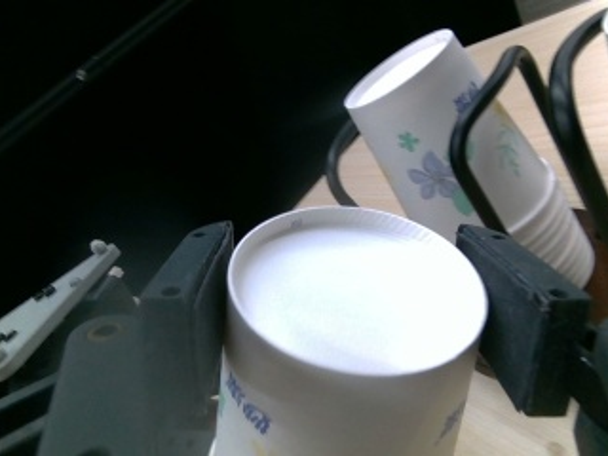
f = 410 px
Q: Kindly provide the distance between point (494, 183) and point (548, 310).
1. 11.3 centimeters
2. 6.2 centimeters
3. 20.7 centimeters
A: 1. 11.3 centimeters
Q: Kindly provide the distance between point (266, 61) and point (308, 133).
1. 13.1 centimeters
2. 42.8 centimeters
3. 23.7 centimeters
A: 3. 23.7 centimeters
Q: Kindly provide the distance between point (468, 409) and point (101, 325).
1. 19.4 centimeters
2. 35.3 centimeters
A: 1. 19.4 centimeters
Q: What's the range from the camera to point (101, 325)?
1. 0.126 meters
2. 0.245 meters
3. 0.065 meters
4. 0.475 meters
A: 3. 0.065 meters
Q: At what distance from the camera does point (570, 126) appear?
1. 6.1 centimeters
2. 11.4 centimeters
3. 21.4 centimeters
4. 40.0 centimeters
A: 2. 11.4 centimeters
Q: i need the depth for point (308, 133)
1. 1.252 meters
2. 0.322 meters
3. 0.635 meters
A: 1. 1.252 meters
